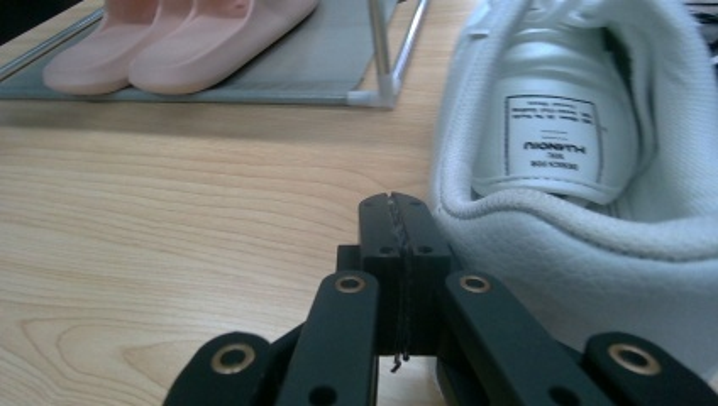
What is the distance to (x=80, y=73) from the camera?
1.050ft

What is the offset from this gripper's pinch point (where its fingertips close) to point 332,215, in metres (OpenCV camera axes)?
(-0.023, 0.001, 0.101)

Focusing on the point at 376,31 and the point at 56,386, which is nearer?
the point at 56,386

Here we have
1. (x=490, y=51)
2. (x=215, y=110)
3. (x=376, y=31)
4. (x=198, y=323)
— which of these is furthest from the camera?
(x=215, y=110)

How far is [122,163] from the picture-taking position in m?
0.280

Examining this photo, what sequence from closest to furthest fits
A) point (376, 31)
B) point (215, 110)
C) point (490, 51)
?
point (490, 51)
point (376, 31)
point (215, 110)

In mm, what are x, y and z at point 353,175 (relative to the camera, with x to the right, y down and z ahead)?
(-3, -17, 232)

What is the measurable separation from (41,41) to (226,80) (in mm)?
366

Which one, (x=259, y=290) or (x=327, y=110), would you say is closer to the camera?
(x=259, y=290)

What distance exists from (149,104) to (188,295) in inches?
8.79

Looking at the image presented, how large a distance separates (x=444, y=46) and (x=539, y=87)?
17.4 centimetres

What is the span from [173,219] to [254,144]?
0.077 metres

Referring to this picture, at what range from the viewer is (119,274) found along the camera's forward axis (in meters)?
0.208

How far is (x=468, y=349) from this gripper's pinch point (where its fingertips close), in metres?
0.055

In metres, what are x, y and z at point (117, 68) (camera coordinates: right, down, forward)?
(-0.217, -0.121, 0.330)

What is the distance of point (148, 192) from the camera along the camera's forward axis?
0.253 m

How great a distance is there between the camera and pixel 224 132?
285 mm

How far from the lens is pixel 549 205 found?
0.082 metres

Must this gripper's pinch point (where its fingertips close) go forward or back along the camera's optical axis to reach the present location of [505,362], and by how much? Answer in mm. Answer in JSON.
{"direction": "back", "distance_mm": 61}

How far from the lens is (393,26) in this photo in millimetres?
360

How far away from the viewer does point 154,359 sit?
0.562ft

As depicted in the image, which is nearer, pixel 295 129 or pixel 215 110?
pixel 295 129

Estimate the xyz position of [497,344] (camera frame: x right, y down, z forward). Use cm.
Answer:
(2.1, 2.2, 5.5)

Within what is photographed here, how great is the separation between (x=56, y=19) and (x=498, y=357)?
749 millimetres

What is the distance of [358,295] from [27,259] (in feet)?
0.853

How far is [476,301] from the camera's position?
6.6cm

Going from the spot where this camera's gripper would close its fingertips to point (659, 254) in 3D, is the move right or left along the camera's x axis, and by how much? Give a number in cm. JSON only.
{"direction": "right", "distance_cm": 5.3}
